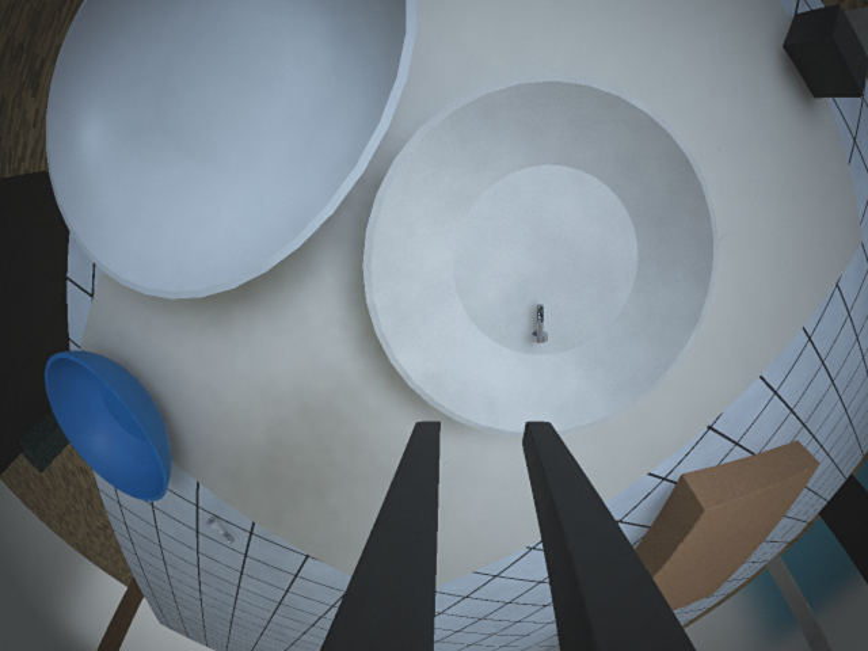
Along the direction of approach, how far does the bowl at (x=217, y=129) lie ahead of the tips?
around 75 millimetres
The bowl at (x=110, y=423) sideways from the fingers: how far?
256 millimetres to the left
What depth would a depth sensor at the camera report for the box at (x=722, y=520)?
around 183 millimetres
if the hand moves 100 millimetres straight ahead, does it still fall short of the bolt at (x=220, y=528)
nope
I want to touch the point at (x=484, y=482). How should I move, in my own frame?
17 millimetres to the right; 111 millimetres down; 83 millimetres forward
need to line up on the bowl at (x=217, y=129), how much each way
108 millimetres to the left; 87 millimetres up
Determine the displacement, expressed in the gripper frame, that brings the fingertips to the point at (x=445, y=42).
10 millimetres to the left; 115 millimetres up; 82 millimetres forward
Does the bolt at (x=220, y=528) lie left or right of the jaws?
left
